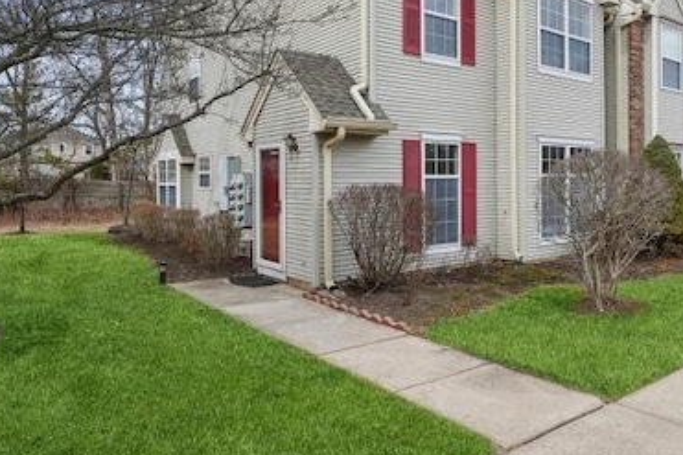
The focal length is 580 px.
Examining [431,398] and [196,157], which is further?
[196,157]

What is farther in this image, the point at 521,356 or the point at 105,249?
the point at 105,249

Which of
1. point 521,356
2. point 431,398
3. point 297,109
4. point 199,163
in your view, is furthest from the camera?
point 199,163

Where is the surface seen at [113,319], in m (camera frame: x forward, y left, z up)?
(8.13, 3.01, -1.19)

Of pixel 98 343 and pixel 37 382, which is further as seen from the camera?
pixel 98 343

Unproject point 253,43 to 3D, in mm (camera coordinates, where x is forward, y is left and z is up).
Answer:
(10906, 1655, 3516)

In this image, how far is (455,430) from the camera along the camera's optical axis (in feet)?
15.0

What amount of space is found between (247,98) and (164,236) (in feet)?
14.6

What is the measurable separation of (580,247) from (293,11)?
302 inches

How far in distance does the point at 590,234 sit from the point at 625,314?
46.1 inches

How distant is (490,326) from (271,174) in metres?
5.44

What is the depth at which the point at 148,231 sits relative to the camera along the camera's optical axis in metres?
16.7

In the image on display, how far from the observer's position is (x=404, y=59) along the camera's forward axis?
10.4 m

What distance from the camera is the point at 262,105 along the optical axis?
1110cm

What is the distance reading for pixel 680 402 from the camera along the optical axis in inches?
198

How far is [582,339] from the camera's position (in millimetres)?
6771

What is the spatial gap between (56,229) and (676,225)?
19920 mm

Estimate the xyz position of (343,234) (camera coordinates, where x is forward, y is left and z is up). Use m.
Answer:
(9.74, -0.06, -0.10)

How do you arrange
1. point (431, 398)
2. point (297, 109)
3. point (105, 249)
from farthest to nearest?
point (105, 249)
point (297, 109)
point (431, 398)

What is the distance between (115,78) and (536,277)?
7763mm

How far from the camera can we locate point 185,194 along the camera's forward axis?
751 inches

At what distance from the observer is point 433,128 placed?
10.9m

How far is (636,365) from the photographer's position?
5.88 meters
